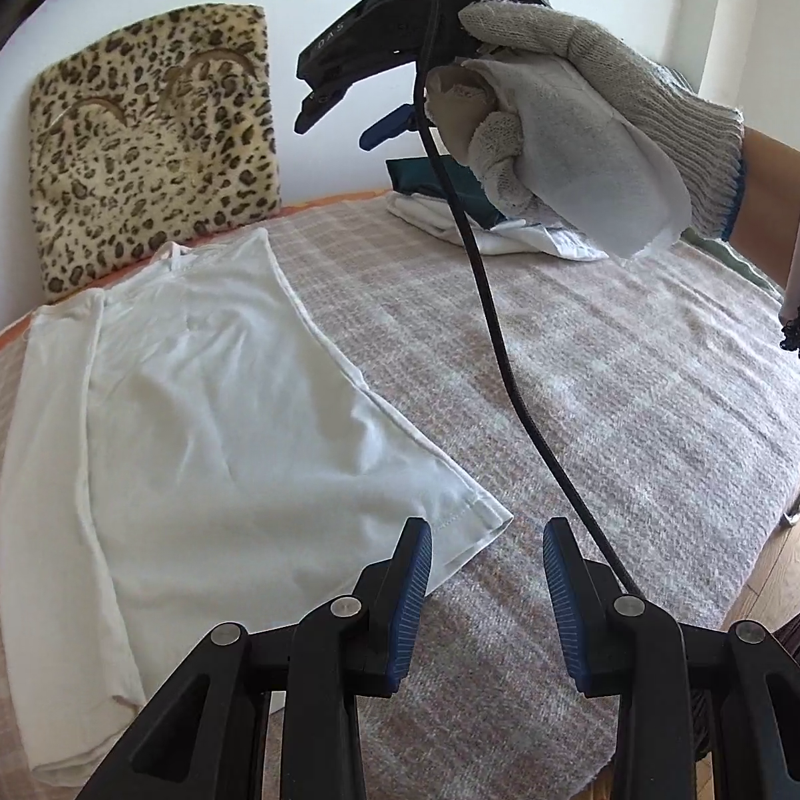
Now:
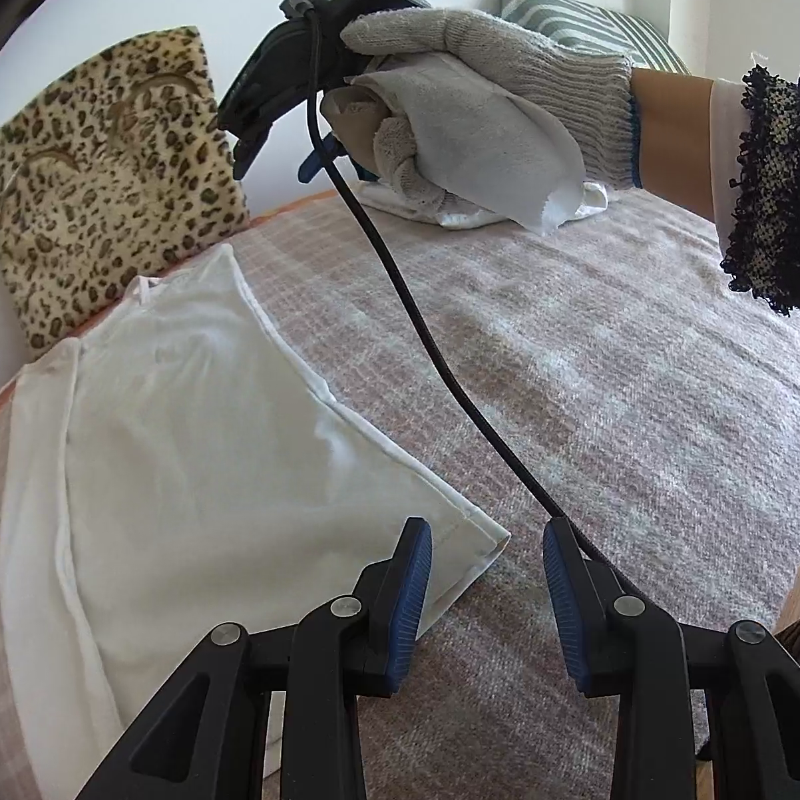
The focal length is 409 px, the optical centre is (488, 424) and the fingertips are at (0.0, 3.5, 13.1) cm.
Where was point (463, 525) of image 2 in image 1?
[476, 504]
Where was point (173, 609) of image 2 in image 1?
[197, 552]
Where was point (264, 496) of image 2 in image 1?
[300, 462]
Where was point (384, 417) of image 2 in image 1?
[409, 410]
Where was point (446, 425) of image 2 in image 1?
[463, 425]
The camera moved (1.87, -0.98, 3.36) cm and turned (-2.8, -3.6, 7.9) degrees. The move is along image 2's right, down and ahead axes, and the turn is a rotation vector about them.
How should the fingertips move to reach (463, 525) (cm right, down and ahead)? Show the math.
Match in image 1: (476, 504)
Lens distortion: small
Corrected for the turn = (476, 504) rotated by (2.8, 3.6, -7.9) degrees = (511, 483)
Shift in x = 511 - 463 = 48 px
Pixels from centre = 511 - 488 = 23 px
Depth = (focal length × move right - pixels from centre × move ahead) / shift = (409 × 1.87 - 23 × 3.36) / 48 = (764.83 - 77.28) / 48 = 687.55 / 48 = 14.3 cm
Right of the camera = (x - centre x) × depth / focal length = (463 - 488) × 14.3 / 409 = -0.9 cm
Down from the camera = (y - centre y) × depth / focal length = (525 - 424) × 14.3 / 409 = 3.5 cm
From the fingertips = (right, down, depth) - fingertips = (-0.9, 3.5, 14.3) - (0.0, 3.5, 13.1) = (-0.9, 0.0, 1.2) cm
Between the fingers? maybe
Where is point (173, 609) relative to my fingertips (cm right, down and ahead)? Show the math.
Match in image 1: (197, 552)
Lens distortion: too large to triangulate
Estimated depth ≈ 11.5 cm
Right of the camera ≈ -12.7 cm
Down from the camera ≈ 7.4 cm
From the fingertips = (right, down, depth) - fingertips = (-12.7, 7.4, 11.5) - (0.0, 3.5, 13.1) = (-12.7, 3.9, -1.6) cm
Between the fingers? no
